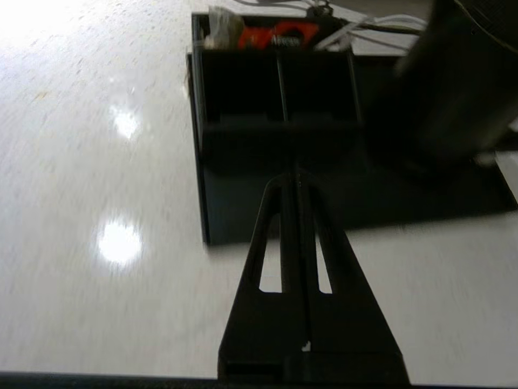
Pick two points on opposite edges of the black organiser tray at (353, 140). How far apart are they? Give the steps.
Real span ≈ 17.7 cm
Edges: (345, 52), (361, 227)
Span in the image = √((361 - 345)² + (227 - 52)²) = 176 px
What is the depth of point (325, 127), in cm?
32.4
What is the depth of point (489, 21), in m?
0.240
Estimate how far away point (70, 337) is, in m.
0.275
